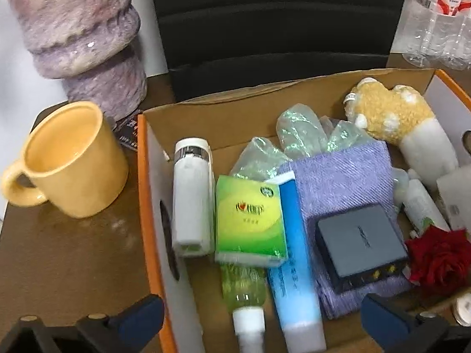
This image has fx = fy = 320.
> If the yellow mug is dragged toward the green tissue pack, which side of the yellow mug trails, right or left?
left
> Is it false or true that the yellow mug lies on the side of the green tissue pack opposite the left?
false
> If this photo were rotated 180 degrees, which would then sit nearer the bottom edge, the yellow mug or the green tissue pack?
the yellow mug
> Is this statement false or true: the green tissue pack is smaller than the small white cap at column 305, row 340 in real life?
false
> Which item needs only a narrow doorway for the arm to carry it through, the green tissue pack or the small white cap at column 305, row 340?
the small white cap
